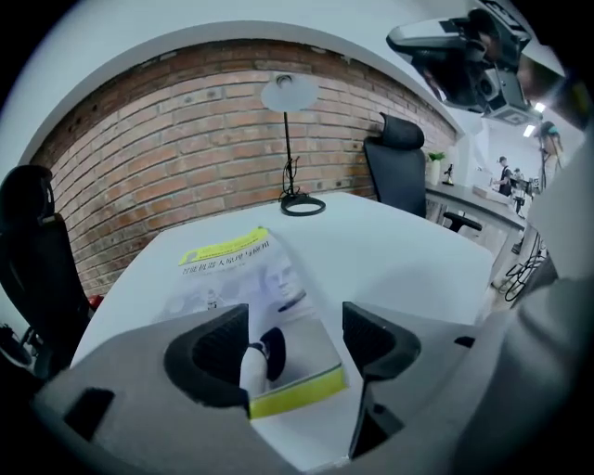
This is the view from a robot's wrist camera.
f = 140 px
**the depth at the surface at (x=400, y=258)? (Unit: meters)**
0.203 m

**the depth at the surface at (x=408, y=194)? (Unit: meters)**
0.632 m

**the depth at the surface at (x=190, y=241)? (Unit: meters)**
0.321 m

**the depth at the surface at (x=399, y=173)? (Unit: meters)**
0.593 m

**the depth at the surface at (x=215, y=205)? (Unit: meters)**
0.493 m

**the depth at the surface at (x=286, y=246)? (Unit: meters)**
0.266 m

